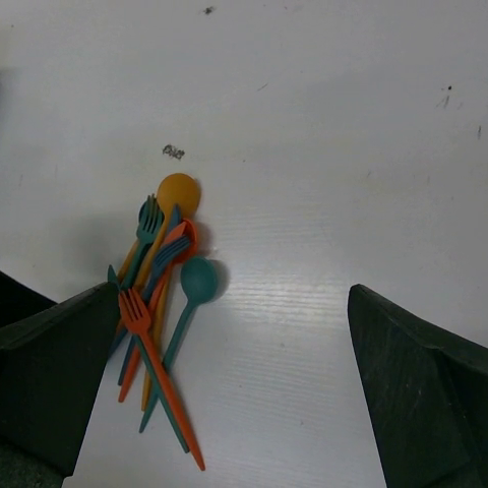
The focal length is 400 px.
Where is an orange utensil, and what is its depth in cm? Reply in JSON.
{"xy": [134, 314], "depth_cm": 37.4}
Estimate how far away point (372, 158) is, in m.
0.34
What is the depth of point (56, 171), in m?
0.49
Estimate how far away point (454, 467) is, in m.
0.07
